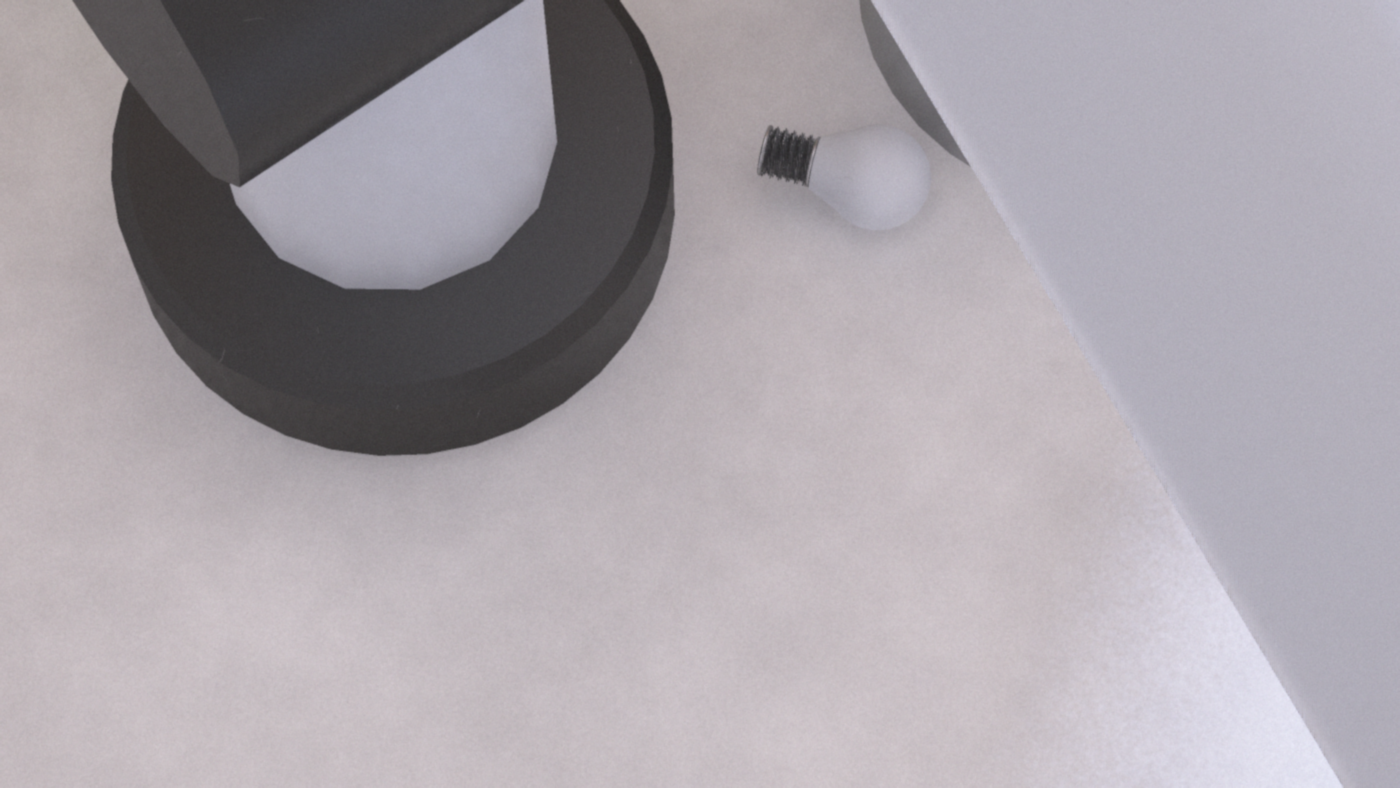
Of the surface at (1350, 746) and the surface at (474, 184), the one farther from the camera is the surface at (474, 184).
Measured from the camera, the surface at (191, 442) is 29.2 inches away.
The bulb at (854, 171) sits 29.2 inches from the camera.
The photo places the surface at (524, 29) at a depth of 25.8 inches.
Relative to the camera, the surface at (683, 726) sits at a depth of 28.2 inches.
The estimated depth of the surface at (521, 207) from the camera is 28.1 inches.
